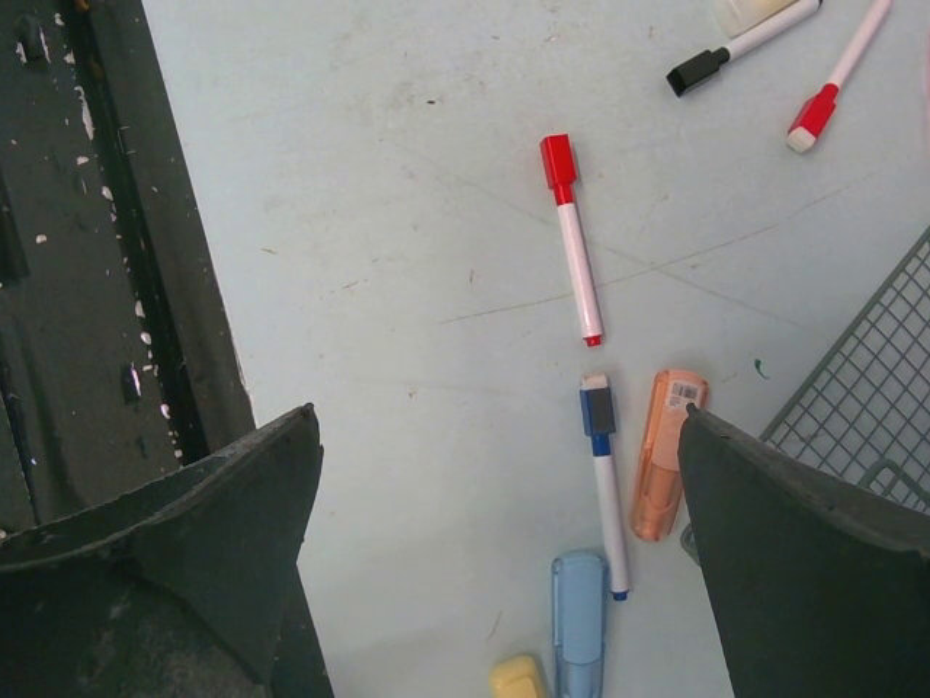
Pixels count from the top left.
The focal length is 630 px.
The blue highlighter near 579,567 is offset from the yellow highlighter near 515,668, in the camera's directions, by 3.0 centimeters right, 4.5 centimeters up and 0.5 centimeters forward.
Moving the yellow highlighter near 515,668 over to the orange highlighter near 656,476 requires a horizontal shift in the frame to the right.
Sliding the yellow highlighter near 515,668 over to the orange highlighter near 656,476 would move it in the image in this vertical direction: up.
